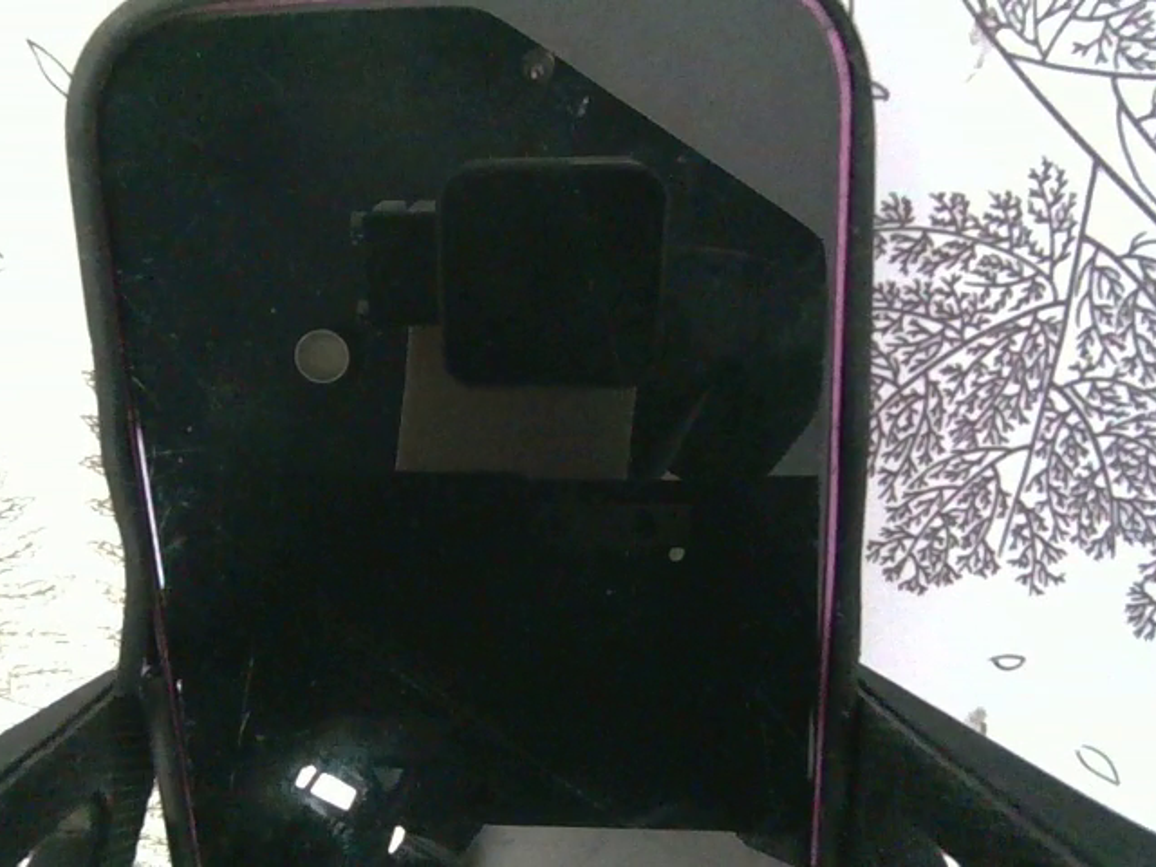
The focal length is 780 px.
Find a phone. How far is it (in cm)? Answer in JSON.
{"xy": [474, 224], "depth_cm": 8.0}
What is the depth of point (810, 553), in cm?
8.8
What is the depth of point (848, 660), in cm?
9.1
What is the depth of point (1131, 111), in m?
0.082
